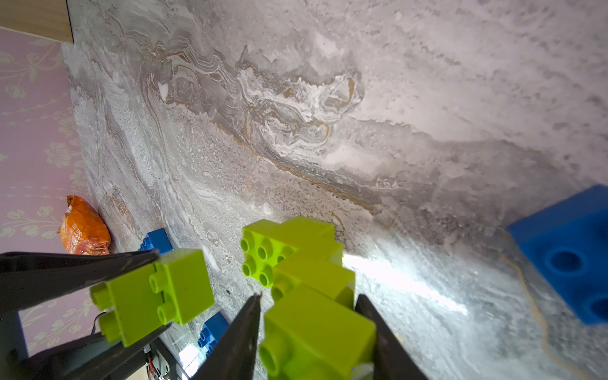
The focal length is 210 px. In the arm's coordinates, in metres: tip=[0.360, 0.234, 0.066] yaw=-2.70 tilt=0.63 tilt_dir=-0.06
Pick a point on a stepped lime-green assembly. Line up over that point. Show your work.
Stepped lime-green assembly: at (313, 273)
Where the gripper would land: (351, 255)
Gap right in the picture ~ 0.002 m
Gap up in the picture ~ 0.016 m (measured in the arm's xy plane; from this camera angle, the point appears below the landing spot)
Picture right, in the arm's axes = (cos(yaw), sin(yaw)) = (cos(-2.70), sin(-2.70)) = (-0.904, -0.427)
Picture up, in the arm's axes = (-sin(yaw), cos(yaw)) = (0.427, -0.904)
Move = gap right * picture right + gap up * picture up = 0.002 * (-0.904, -0.427) + 0.016 * (0.427, -0.904) = (0.005, -0.015) m
Goal = tip + move = (0.360, 0.234) + (0.005, -0.015) = (0.365, 0.219) m
Length of the move = sqrt(0.005**2 + (-0.015)**2) = 0.016 m
Lined up already (within 0.02 m)? 0.016 < 0.02, so yes
